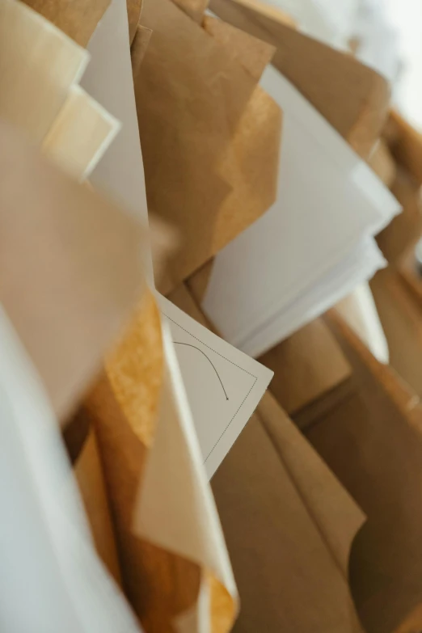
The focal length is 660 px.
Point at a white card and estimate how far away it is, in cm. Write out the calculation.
Pixel: (214, 384)
Endpoints: (162, 297), (234, 442)
Apparent span = √((234 − 162)² + (442 − 297)²) = 162 px
Physical span ≈ 8.9 cm
Depth = focal length × physical span ÷ apparent span = 660 × 8.9 ÷ 162 = 36.3 cm
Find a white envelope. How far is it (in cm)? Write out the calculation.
Pixel: (299, 231)
Endpoints: (251, 352), (338, 134)
Apparent span = √((338 − 251)² + (352 − 134)²) = 235 px
Physical span ≈ 18.0 cm
Depth = focal length × physical span ÷ apparent span = 660 × 18.0 ÷ 235 = 50.6 cm
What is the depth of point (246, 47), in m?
0.419
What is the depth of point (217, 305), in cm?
51.4
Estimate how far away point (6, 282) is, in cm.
24.3
